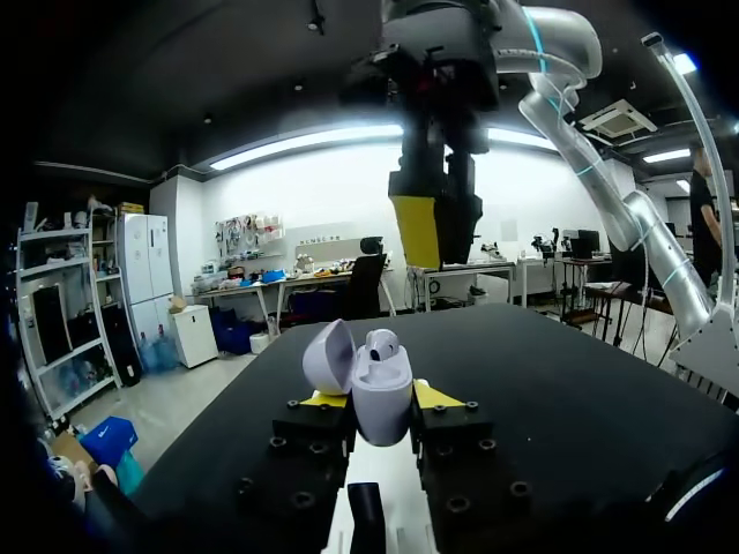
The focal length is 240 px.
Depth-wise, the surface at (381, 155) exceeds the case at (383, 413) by 112.4 inches.
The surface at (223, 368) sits 77.3 inches from the camera.
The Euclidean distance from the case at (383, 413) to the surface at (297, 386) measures 12.1 inches.
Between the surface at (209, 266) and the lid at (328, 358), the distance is 149.5 inches.
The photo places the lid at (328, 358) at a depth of 3.6 inches.
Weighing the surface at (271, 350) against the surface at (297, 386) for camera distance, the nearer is the surface at (297, 386).
